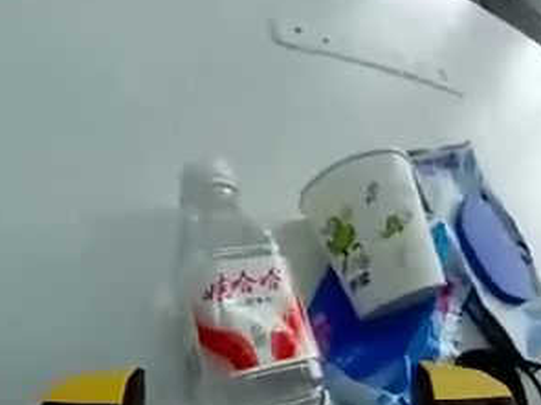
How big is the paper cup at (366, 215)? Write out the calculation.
Real span ≈ 8.5 cm
Edge pixels: (347, 158), (397, 308)
Apparent span = √((397 - 347)² + (308 - 158)²) = 158 px
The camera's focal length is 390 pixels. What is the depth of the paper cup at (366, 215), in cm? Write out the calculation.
Distance from the camera = focal length × real span / apparent span = 390 × 8.5 / 158 = 21.0 cm
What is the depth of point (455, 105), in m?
0.45
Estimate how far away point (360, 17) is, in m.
0.50
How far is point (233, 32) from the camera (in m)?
0.36
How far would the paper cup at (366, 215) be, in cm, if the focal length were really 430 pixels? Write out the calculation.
Distance from the camera = focal length × real span / apparent span = 430 × 8.5 / 158 = 23.1 cm
